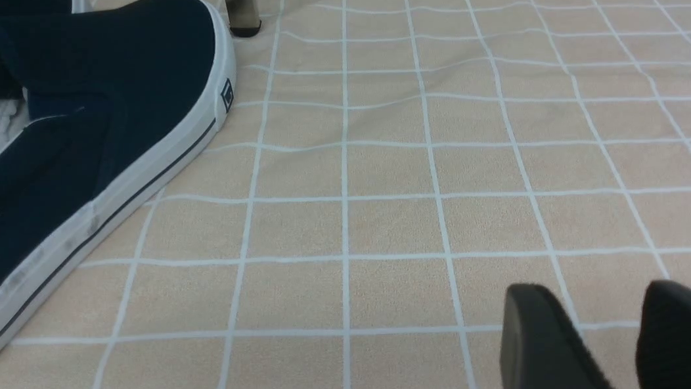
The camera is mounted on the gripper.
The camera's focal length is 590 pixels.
- point (x=454, y=347) vs point (x=37, y=148) nearer: point (x=454, y=347)
- point (x=239, y=45) z-depth: 45.4 centimetres
- point (x=191, y=180) rearward offset from point (x=137, y=353): 7.9 centimetres
- depth of point (x=154, y=40): 37.4 centimetres
- range to point (x=171, y=36): 37.5 centimetres
